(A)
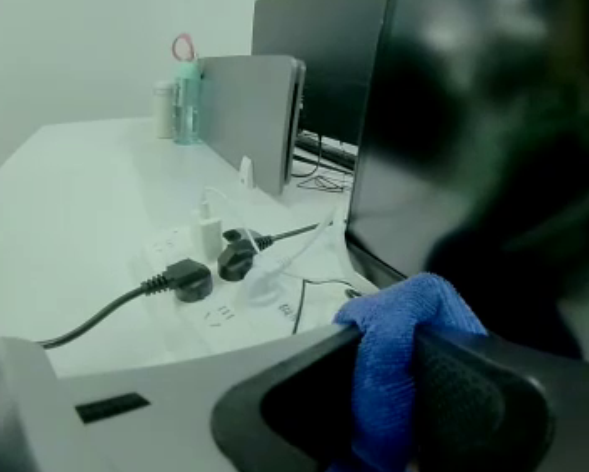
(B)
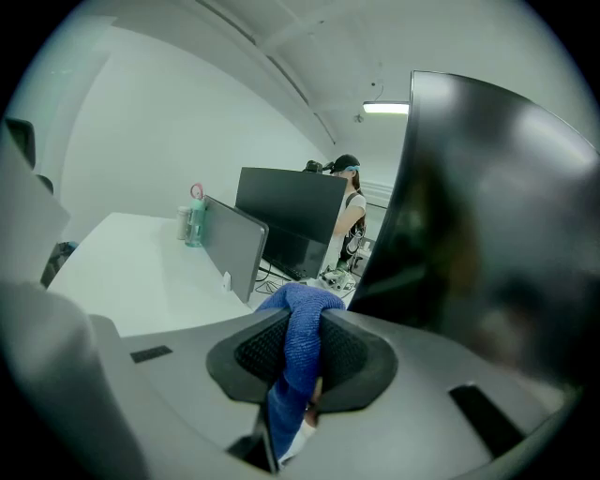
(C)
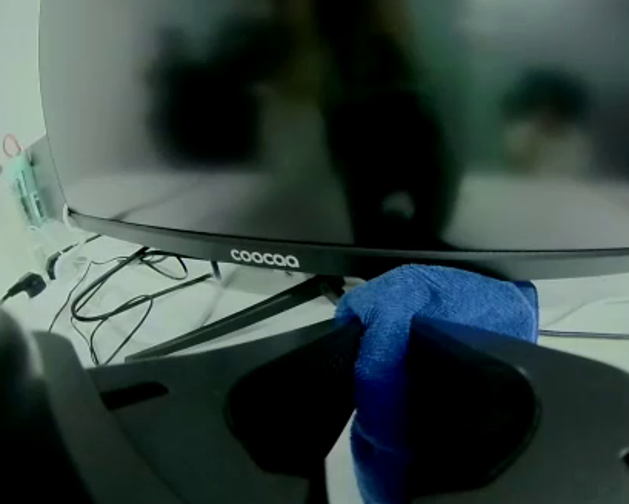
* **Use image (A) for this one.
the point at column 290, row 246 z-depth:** 344 millimeters
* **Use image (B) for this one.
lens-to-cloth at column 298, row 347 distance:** 85 millimeters
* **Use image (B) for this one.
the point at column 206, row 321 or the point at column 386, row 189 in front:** the point at column 206, row 321
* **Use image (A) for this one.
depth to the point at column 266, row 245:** 287 millimeters
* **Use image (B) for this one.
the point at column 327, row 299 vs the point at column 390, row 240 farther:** the point at column 327, row 299
